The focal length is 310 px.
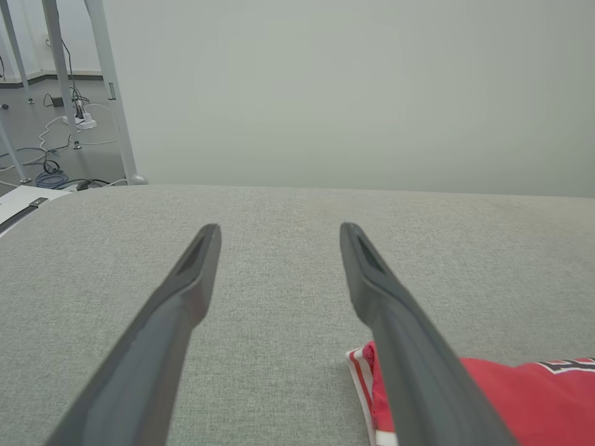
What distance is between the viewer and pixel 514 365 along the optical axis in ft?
0.831

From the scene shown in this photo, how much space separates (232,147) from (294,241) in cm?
39.5

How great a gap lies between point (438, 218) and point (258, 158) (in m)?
0.405

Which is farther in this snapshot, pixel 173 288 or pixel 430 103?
pixel 430 103

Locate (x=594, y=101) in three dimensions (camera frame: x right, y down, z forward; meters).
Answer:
(0.618, -0.253, 0.645)

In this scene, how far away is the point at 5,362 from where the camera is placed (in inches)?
8.17

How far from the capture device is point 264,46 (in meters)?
0.546

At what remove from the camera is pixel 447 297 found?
0.303 meters

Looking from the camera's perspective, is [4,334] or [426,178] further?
[426,178]

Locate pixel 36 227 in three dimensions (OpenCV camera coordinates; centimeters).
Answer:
(-33.6, 0.6, 35.2)

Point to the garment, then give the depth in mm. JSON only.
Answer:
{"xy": [565, 396], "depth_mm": 214}

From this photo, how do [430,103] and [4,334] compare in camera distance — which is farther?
[430,103]

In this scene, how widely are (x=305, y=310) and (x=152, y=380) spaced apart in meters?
0.222

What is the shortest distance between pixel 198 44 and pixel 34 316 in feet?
1.690

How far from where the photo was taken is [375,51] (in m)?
0.563

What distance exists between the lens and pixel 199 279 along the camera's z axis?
81 mm

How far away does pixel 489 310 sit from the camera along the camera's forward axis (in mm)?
294

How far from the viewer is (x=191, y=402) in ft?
0.671
